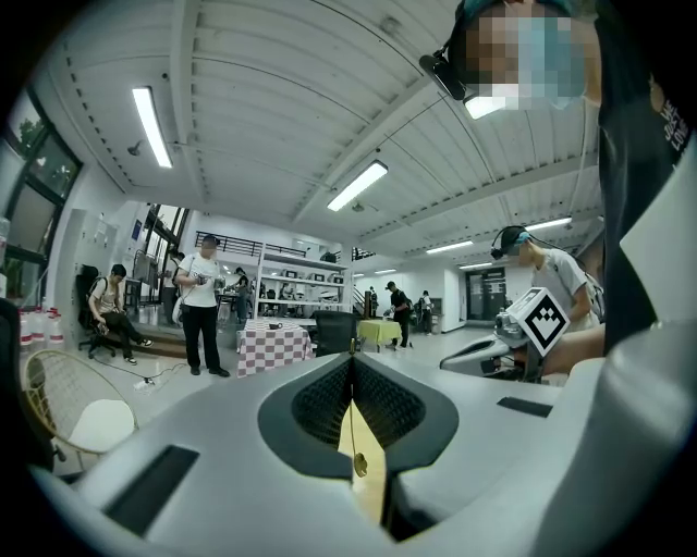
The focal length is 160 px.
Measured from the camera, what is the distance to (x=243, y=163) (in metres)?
1.955

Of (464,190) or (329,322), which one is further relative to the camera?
(464,190)

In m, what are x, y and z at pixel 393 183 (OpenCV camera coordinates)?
(0.738, -1.539, 2.467)

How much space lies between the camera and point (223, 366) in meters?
1.883

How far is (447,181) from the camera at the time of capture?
221.3cm

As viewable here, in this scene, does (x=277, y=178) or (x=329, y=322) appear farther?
(x=277, y=178)

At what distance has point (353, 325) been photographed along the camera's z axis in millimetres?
1844

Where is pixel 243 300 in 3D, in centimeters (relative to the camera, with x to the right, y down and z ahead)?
(-309.2, 73.9, 428.5)

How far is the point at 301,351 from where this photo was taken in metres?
1.536

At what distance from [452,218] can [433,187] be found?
129.2cm

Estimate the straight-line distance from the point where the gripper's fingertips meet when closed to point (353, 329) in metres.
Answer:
1.822

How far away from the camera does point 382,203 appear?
3.103 m

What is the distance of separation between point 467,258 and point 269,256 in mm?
6994

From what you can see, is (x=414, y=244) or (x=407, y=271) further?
(x=407, y=271)

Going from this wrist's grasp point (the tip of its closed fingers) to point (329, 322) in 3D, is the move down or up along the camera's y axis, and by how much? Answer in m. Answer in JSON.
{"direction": "down", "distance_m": 0.497}

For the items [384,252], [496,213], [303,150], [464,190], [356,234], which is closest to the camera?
[303,150]

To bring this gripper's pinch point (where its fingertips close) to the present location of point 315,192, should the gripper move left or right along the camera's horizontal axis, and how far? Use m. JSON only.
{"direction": "left", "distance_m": 0.583}

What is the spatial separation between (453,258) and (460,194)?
14.567 ft

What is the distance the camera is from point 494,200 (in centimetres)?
239.7

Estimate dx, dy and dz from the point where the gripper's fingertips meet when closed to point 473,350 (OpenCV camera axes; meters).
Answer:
(0.198, 0.072, 0.110)

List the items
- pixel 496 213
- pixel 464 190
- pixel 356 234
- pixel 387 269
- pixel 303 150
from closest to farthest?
pixel 303 150 → pixel 464 190 → pixel 496 213 → pixel 356 234 → pixel 387 269

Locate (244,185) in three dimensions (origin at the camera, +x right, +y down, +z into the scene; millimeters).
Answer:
(-1912, -1652, 2476)

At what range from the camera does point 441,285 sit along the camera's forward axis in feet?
18.675

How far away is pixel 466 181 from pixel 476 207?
955 millimetres

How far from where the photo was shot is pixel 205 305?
167.8 centimetres

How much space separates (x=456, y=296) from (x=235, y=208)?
8.011 m

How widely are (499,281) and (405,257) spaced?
404.1cm
